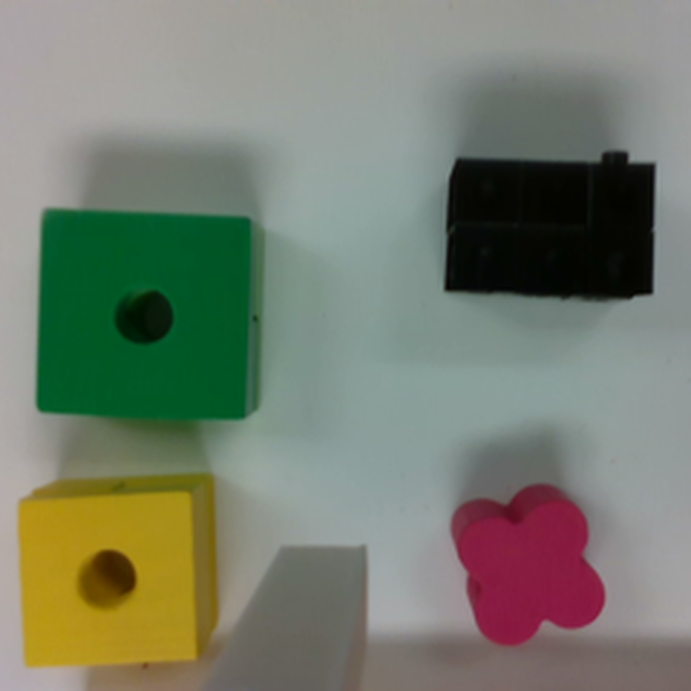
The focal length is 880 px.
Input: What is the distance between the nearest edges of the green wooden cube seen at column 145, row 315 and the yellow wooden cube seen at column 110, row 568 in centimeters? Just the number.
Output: 2.1
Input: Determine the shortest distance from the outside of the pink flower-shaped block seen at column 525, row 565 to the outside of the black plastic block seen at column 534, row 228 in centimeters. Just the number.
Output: 6.0
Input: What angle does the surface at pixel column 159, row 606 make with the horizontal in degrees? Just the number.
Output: 1
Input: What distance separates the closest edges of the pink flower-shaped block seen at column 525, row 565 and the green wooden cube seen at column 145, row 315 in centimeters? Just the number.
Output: 7.1
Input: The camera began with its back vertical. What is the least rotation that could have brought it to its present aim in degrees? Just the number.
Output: 86
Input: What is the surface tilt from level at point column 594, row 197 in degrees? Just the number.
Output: 2
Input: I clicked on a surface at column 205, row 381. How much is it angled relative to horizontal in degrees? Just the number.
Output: 2
